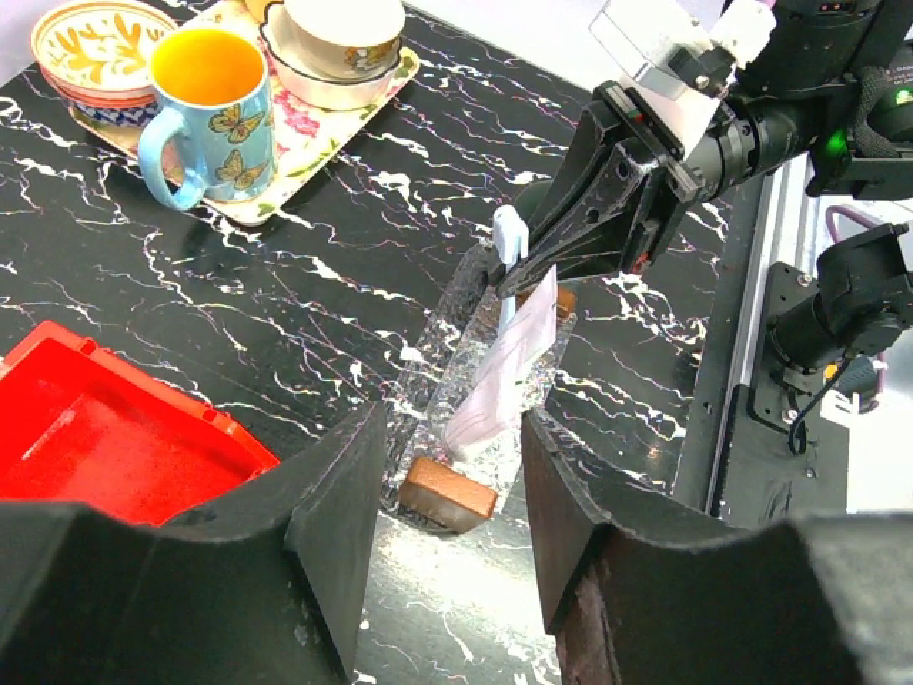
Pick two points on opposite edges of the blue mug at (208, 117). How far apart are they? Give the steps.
True span ≈ 8.7 cm
Endpoints: (152, 121), (271, 113)
Apparent span = √((271 - 152)² + (121 - 113)²) = 119 px
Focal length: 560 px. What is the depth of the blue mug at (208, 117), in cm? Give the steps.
Depth = focal length × true span / apparent span = 560 × 8.7 / 119 = 40.9 cm
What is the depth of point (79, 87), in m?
0.436
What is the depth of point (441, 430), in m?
0.412
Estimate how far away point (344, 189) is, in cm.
54.0
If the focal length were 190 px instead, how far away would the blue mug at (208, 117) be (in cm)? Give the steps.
Depth = focal length × true span / apparent span = 190 × 8.7 / 119 = 13.9 cm
